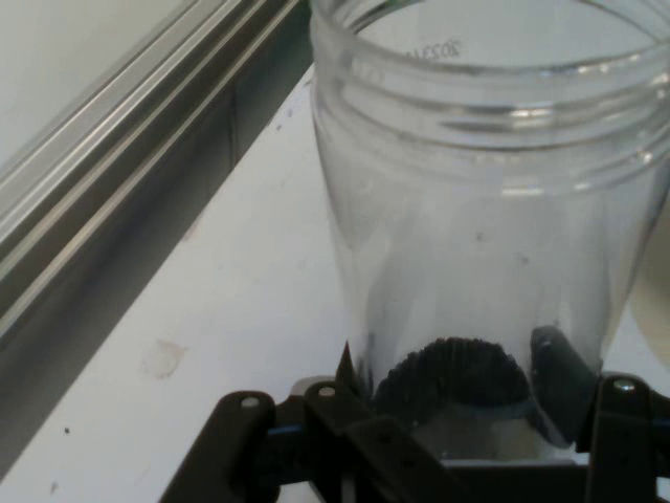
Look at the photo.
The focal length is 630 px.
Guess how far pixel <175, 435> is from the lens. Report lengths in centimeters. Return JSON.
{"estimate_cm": 27.5}
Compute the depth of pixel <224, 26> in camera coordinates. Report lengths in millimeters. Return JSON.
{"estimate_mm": 579}
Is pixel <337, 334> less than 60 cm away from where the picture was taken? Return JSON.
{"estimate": true}
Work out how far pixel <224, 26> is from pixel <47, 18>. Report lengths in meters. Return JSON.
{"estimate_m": 0.147}
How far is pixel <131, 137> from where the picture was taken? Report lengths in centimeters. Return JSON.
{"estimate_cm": 49.4}
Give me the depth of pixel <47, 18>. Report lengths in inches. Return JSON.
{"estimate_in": 20.2}
